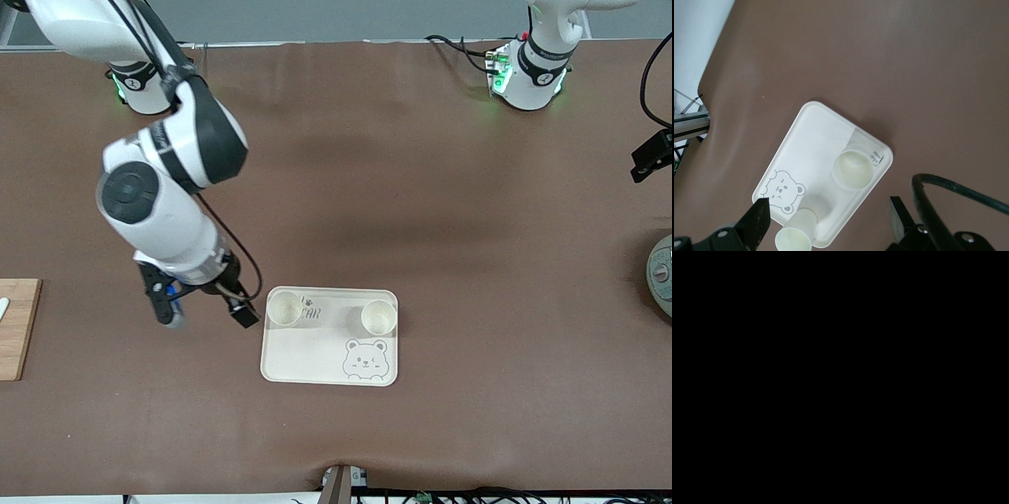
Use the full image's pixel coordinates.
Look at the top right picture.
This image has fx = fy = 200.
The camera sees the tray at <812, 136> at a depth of 0.441 meters.
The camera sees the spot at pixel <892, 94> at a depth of 0.403 meters.
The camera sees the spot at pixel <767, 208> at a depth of 0.147 meters.
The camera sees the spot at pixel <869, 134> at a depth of 0.419 meters.
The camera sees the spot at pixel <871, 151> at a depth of 0.431 meters.
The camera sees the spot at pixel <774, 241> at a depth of 0.517 meters.
